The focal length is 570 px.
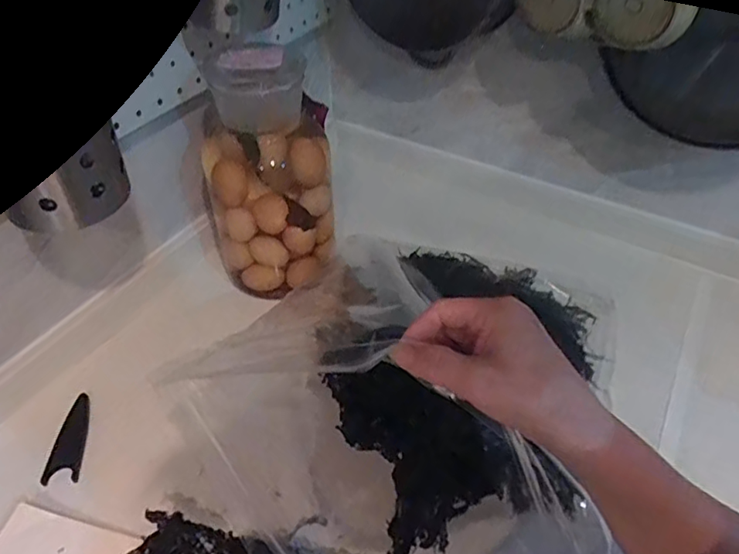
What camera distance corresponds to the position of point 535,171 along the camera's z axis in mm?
858

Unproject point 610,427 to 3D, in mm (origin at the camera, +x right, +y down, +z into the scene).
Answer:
(130, 81, 308)

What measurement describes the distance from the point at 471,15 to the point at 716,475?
59.0 cm

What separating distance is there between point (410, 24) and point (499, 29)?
0.12m

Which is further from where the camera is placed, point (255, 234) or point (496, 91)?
point (496, 91)

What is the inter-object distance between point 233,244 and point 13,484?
13.02 inches

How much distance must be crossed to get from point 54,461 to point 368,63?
688 mm

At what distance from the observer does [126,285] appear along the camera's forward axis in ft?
2.20

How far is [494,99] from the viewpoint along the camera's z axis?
0.83 metres

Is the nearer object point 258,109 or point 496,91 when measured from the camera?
point 258,109

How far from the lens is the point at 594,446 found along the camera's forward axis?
297mm

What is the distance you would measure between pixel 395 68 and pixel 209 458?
617 mm

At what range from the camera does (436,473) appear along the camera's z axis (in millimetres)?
458

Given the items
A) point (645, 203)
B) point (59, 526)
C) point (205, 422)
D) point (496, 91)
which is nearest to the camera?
point (59, 526)

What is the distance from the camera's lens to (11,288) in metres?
0.57

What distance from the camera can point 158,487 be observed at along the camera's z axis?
0.53 m

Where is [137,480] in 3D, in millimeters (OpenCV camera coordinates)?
(-218, 192, 538)

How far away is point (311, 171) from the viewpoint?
642 mm

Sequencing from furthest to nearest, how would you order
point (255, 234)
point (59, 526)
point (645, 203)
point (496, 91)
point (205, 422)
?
point (496, 91)
point (645, 203)
point (255, 234)
point (205, 422)
point (59, 526)

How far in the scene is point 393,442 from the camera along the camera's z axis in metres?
0.47

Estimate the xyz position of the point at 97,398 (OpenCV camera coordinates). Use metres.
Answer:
(-0.289, 0.128, 0.606)

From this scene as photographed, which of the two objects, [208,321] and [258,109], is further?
[208,321]

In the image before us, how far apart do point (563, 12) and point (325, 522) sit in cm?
60.0
